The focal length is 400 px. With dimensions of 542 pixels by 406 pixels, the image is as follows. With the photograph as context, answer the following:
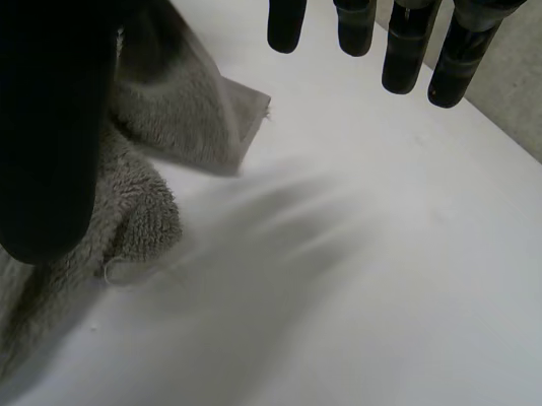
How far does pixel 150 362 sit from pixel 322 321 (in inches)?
3.67

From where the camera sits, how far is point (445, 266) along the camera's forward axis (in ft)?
0.968

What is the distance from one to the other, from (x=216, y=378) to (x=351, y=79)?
37.0cm

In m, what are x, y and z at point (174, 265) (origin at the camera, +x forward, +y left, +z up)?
(0.203, 0.049, -0.032)

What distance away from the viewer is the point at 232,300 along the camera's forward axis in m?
0.205

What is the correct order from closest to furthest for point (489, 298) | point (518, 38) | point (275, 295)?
point (275, 295) → point (489, 298) → point (518, 38)

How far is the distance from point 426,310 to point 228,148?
0.544 ft

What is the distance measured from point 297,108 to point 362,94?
11.7 centimetres

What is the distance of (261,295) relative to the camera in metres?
0.213

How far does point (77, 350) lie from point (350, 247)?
170 mm

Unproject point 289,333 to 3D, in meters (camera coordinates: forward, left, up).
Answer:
(0.206, -0.010, -0.068)

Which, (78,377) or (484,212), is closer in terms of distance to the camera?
(78,377)

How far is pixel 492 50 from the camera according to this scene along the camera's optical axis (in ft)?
1.907

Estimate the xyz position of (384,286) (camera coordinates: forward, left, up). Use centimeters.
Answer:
(25.5, -7.2, -5.4)

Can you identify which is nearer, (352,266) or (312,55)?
(352,266)

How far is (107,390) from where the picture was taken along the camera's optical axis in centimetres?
16.0

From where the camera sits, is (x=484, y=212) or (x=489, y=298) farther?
(x=484, y=212)

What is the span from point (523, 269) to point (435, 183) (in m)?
0.105

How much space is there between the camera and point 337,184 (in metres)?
0.303

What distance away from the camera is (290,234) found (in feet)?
0.820

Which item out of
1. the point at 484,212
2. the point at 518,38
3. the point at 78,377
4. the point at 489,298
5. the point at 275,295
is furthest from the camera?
the point at 518,38

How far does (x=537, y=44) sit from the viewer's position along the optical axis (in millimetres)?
543

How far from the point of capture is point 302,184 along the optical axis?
0.286 meters
